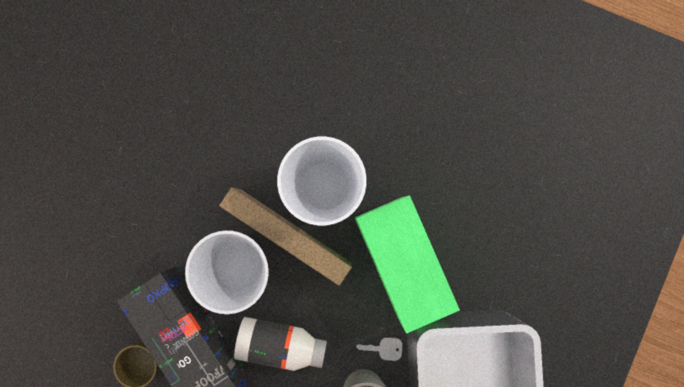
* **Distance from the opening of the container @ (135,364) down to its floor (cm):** 3.1cm
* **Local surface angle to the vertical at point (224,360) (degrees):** 0 degrees
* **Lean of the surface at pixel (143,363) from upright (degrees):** 90 degrees
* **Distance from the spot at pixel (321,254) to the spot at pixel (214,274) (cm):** 13.7cm
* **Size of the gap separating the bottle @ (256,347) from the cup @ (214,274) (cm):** 2.2cm
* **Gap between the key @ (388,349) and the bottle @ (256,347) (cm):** 3.7cm
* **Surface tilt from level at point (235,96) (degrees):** 0 degrees
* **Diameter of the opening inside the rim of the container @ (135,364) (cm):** 4.4cm
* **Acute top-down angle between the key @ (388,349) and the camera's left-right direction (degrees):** 4 degrees
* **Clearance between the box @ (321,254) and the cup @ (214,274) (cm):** 1.1cm
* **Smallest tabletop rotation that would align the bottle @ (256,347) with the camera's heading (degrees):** 80 degrees
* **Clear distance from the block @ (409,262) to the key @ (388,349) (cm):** 2.3cm
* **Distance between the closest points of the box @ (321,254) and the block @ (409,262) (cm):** 2.5cm
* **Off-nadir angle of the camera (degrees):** 2 degrees
